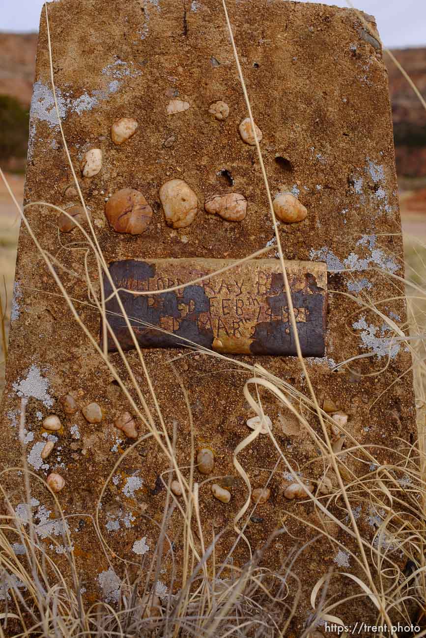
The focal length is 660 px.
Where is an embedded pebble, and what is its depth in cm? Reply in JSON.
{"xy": [178, 203], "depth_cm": 59.8}
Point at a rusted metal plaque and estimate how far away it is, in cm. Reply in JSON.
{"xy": [217, 305], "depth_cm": 58.8}
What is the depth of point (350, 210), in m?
0.618
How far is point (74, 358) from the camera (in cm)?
58.9
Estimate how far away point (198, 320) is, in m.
0.586
